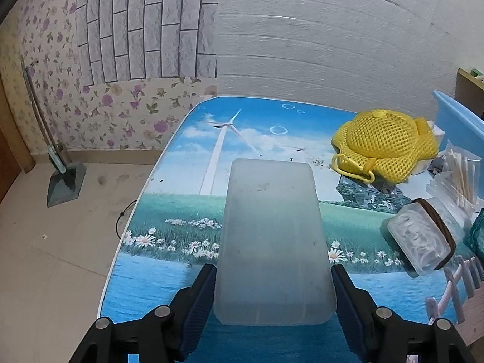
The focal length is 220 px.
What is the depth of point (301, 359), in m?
0.103
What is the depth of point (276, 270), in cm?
11.0
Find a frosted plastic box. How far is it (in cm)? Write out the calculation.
Position in the image: (274, 236)
Edges: (220, 241), (326, 244)
Size in pixels = √((326 - 220)² + (244 - 241)²) = 106 px
Actual size ≈ 6.0 cm
Depth = focal length × actual size / size in pixels = 220 × 6.0 / 106 = 12.5 cm
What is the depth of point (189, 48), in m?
0.558
